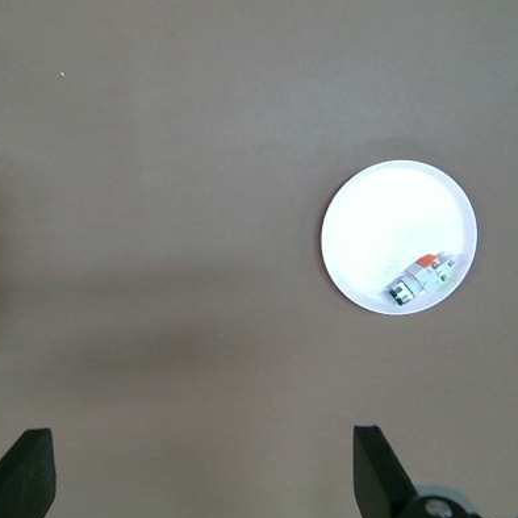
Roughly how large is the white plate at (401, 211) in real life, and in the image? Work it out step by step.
Actual size ≈ 18.4 cm
Edges: (322, 237), (476, 237)
Size in pixels = 476 - 322 = 154 px
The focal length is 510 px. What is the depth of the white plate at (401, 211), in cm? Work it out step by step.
Distance from the camera = focal length · actual size / size in pixels = 510 · 18.4 / 154 = 60.9 cm
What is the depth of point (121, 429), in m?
0.66
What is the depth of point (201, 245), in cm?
62.8
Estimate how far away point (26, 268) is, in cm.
63.6
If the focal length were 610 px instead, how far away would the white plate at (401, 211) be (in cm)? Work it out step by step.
Distance from the camera = focal length · actual size / size in pixels = 610 · 18.4 / 154 = 72.9 cm
